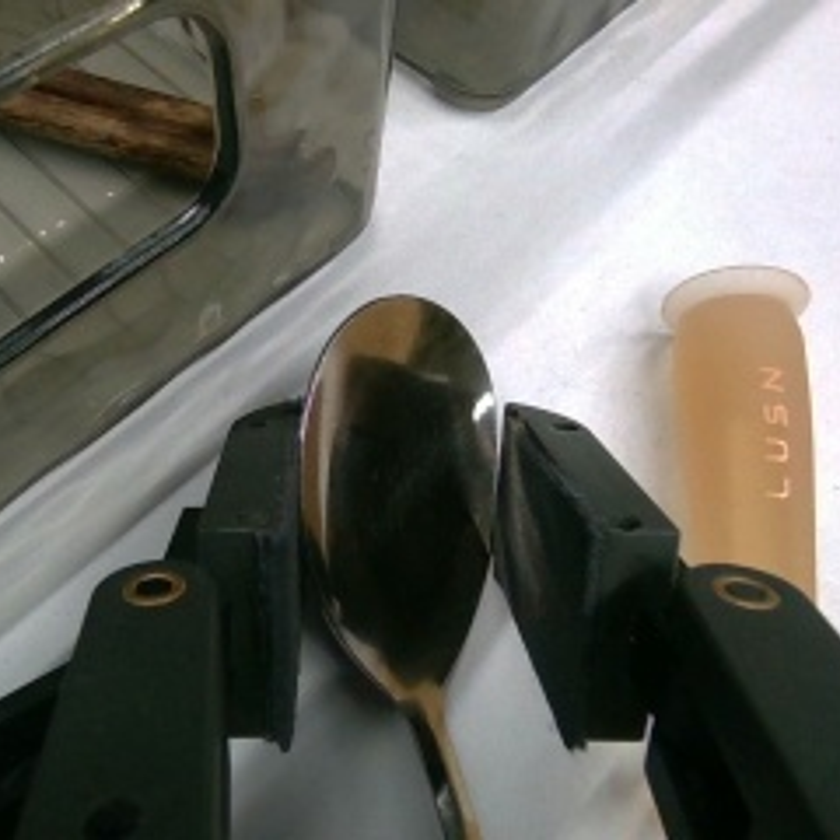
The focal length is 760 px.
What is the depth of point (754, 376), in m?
0.11
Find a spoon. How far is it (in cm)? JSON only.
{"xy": [400, 432], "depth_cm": 9.2}
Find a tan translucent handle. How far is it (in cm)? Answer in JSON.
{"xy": [736, 306], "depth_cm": 11.6}
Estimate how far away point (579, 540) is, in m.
0.07
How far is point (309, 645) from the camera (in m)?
0.09
